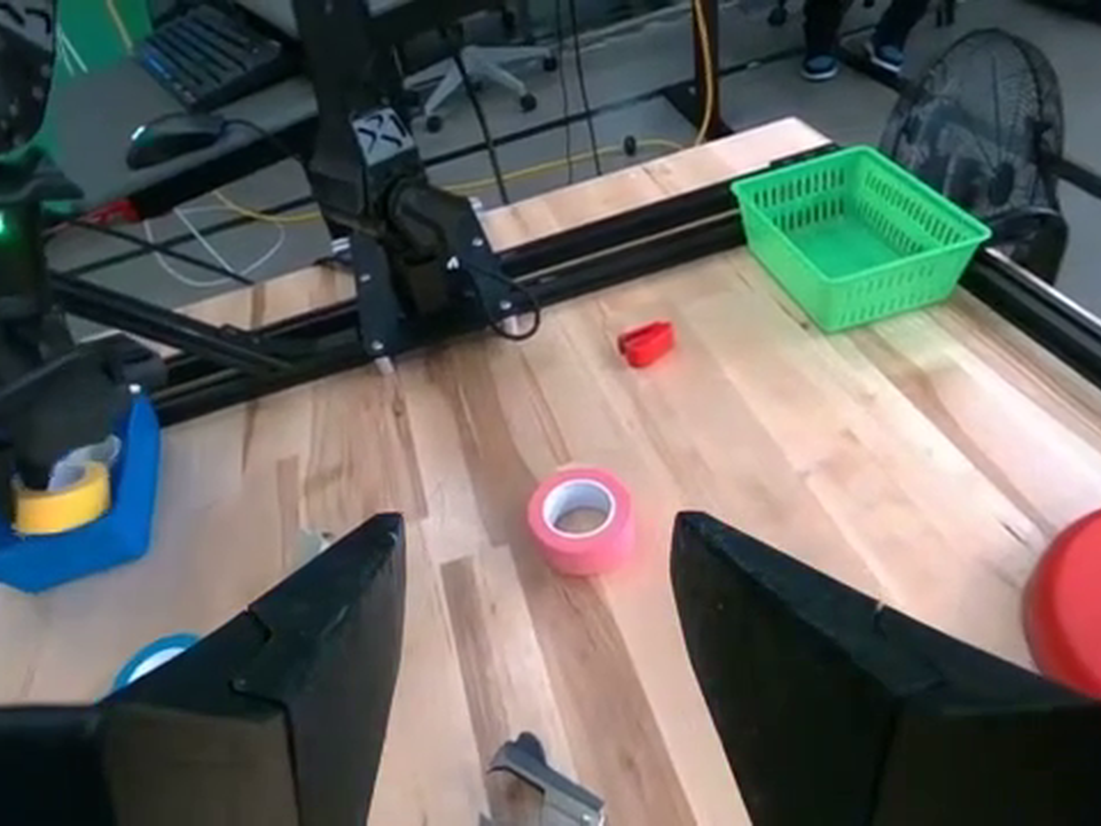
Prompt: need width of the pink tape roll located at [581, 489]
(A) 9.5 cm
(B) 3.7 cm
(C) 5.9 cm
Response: C

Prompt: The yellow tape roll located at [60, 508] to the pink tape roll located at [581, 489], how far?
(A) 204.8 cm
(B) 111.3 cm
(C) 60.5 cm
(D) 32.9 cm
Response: D

